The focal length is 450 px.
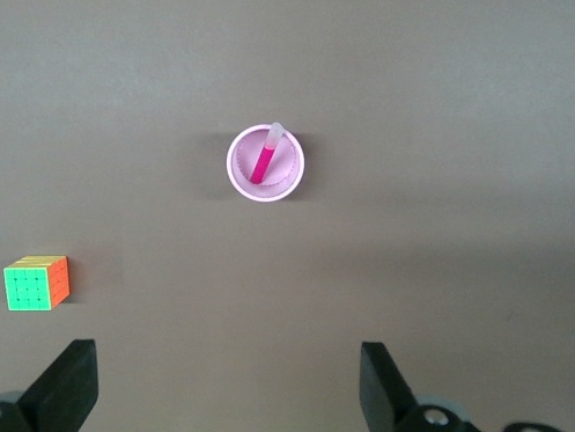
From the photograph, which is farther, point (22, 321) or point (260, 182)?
point (22, 321)

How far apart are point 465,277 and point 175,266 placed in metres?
0.415

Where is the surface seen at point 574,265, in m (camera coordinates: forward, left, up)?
(0.659, -0.404, -0.070)

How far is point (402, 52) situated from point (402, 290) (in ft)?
1.074

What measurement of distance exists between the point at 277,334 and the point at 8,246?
41.3 cm

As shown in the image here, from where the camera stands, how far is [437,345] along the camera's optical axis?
0.677 metres

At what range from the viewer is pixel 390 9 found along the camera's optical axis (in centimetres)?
58.1

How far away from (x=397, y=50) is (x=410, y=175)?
0.167 m

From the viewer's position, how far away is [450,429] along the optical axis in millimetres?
104

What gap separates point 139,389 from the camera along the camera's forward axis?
0.677 meters

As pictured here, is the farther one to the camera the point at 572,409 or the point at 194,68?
the point at 572,409

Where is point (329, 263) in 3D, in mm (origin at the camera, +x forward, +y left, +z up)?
(646, -58, -67)

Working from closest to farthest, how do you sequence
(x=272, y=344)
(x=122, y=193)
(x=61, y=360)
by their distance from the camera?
(x=61, y=360) < (x=122, y=193) < (x=272, y=344)

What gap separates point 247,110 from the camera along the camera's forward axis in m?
0.600

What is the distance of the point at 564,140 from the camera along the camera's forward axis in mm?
625

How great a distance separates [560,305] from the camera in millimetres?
670

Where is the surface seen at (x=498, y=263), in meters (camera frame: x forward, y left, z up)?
(0.655, -0.297, -0.067)

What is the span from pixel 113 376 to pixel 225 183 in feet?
1.128

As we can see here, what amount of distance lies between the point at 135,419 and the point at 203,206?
1.162 feet

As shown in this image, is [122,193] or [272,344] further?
[272,344]

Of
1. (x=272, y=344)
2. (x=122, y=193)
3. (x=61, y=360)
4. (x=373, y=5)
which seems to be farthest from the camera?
(x=272, y=344)

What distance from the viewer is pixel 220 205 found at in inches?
24.59

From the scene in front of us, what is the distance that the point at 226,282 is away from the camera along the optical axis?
64.7cm
